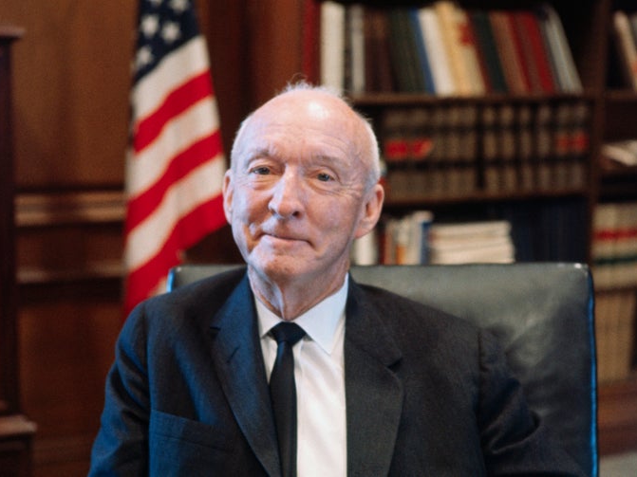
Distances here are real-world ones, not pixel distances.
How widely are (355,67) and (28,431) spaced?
1.51m

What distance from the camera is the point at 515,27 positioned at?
337 centimetres

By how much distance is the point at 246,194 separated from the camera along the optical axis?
151 centimetres

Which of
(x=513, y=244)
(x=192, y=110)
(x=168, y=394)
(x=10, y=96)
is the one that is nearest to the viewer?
(x=168, y=394)

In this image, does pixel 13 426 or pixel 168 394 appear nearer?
pixel 168 394

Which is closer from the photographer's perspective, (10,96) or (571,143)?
(10,96)

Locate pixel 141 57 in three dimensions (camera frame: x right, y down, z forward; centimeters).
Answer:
(-51, -53, 281)

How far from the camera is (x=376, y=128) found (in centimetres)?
328

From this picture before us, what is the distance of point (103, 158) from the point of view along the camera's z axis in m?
3.11

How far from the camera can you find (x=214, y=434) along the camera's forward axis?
57.0 inches

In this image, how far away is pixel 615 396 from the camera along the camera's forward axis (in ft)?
12.3

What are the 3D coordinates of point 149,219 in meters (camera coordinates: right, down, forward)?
(-0.49, -0.06, 2.81)

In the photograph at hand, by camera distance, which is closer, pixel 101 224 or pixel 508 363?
pixel 508 363

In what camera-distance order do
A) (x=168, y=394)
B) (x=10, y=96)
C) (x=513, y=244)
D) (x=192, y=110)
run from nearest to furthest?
(x=168, y=394) → (x=10, y=96) → (x=192, y=110) → (x=513, y=244)

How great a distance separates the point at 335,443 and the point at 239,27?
2.10 m

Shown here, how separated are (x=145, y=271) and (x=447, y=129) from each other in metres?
1.14

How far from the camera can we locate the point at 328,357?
5.15 feet

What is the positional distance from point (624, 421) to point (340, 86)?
173cm

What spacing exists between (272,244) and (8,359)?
122 cm

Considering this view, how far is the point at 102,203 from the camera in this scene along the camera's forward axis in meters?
3.12

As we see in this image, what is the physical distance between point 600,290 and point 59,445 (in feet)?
6.66

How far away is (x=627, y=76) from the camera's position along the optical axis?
11.9 ft

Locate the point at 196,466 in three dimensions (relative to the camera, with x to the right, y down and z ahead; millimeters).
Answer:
(-181, 339, 1439)
